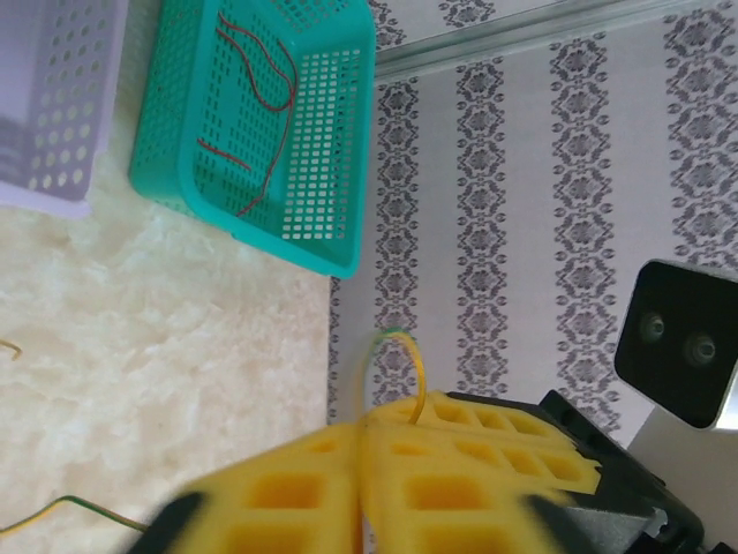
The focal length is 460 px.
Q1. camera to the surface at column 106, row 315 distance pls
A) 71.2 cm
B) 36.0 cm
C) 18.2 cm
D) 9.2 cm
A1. B)

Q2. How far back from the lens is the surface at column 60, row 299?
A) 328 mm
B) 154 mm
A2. A)

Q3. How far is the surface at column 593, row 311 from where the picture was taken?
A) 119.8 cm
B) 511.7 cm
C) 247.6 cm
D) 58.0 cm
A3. D)

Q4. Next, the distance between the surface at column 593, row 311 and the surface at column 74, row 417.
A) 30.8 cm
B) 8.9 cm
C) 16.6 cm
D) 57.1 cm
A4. D)

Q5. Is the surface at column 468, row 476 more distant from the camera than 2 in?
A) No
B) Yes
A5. B)

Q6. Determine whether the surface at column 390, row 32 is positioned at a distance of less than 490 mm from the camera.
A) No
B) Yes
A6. A)

